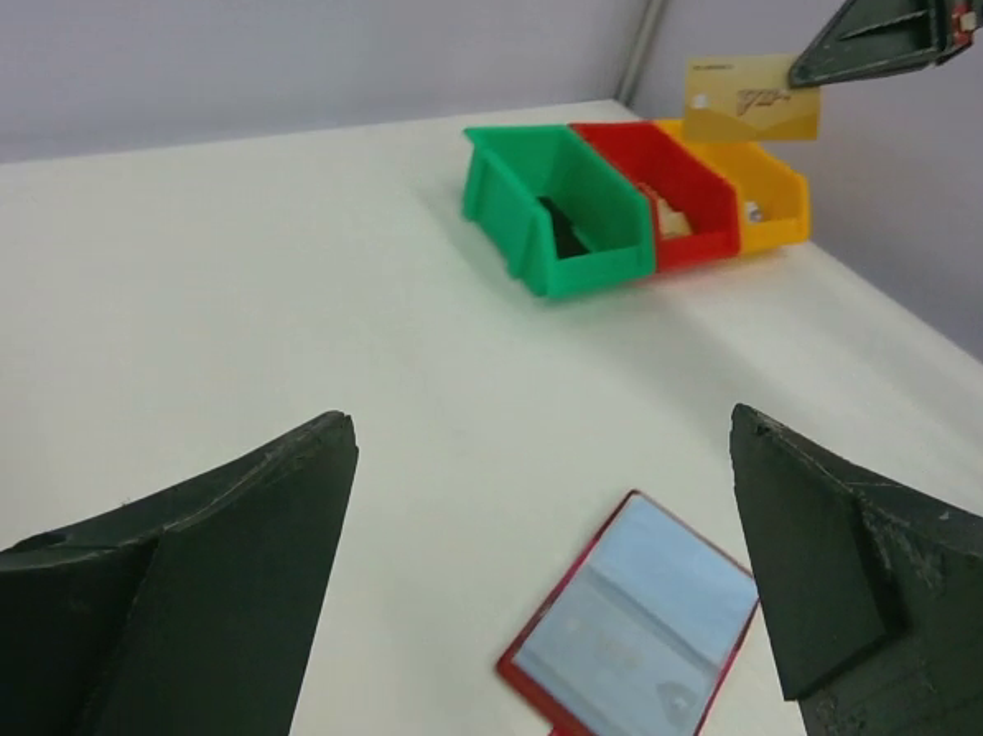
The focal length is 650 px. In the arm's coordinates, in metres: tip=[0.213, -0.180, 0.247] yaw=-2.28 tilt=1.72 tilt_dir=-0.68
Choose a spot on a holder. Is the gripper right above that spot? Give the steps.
Holder: pixel (634, 621)
Going straight down, the gripper lands: below the picture
Error right in the picture ≈ 0.108 m
Error up in the picture ≈ 0.070 m
Picture right, in the arm's axes = (cos(yaw), sin(yaw)) = (cos(-2.28), sin(-2.28)) = (-0.651, -0.759)
Picture up, in the arm's axes = (-sin(yaw), cos(yaw)) = (0.759, -0.651)
Move = error right * picture right + error up * picture up = 0.108 * (-0.651, -0.759) + 0.070 * (0.759, -0.651) = (-0.017, -0.128) m
Goal = tip + move = (0.213, -0.180) + (-0.017, -0.128) = (0.196, -0.308) m
Distance to move = sqrt((-0.017)^2 + (-0.128)^2) = 0.129 m
Lined up (within 0.02 m)? 0.129 >= 0.02, so no
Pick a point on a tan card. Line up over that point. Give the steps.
Tan card: pixel (753, 97)
Going straight down, the gripper lands: below the picture
Error right in the picture ≈ 0.140 m
Error up in the picture ≈ 0.311 m
Picture right, in the arm's axes = (cos(yaw), sin(yaw)) = (cos(-2.28), sin(-2.28)) = (-0.651, -0.759)
Picture up, in the arm's axes = (-sin(yaw), cos(yaw)) = (0.759, -0.651)
Move = error right * picture right + error up * picture up = 0.140 * (-0.651, -0.759) + 0.311 * (0.759, -0.651) = (0.145, -0.309) m
Goal = tip + move = (0.213, -0.180) + (0.145, -0.309) = (0.358, -0.489) m
Distance to move = sqrt(0.145^2 + (-0.309)^2) = 0.341 m
Lined up to begin with (within 0.02 m)? 0.341 >= 0.02, so no
